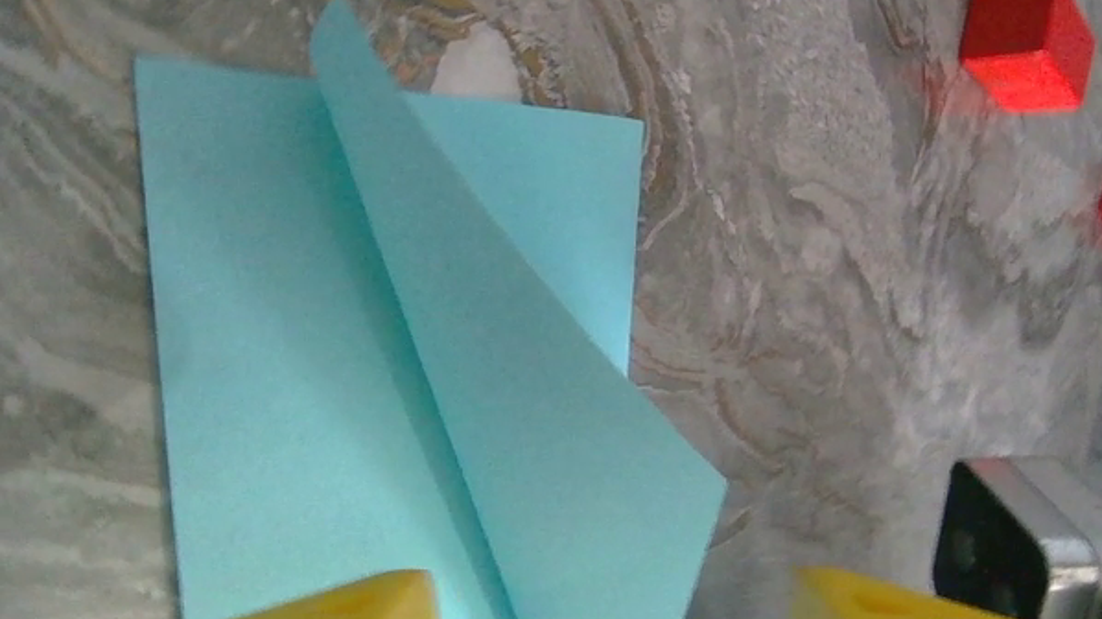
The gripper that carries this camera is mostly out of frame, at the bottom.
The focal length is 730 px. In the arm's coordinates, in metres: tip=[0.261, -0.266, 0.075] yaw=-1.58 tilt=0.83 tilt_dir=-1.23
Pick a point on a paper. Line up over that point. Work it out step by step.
Paper: at (328, 457)
Going straight down, the gripper lands at: (378, 484)
Gap right in the picture ≈ -0.009 m
Gap up in the picture ≈ 0.008 m
Picture right, in the arm's axes = (cos(yaw), sin(yaw)) = (cos(-1.58), sin(-1.58)) = (-0.009, -1.000)
Picture up, in the arm's axes = (-sin(yaw), cos(yaw)) = (1.000, -0.009)
Move = gap right × picture right + gap up × picture up = -0.009 × (-0.009, -1.000) + 0.008 × (1.000, -0.009) = (0.008, 0.009) m
Target = tip + move = (0.261, -0.266) + (0.008, 0.009) = (0.269, -0.257) m
Distance to move = √(0.008² + 0.009²) = 0.012 m
Lined up to begin with (within 0.02 m)? 0.012 < 0.02, so yes
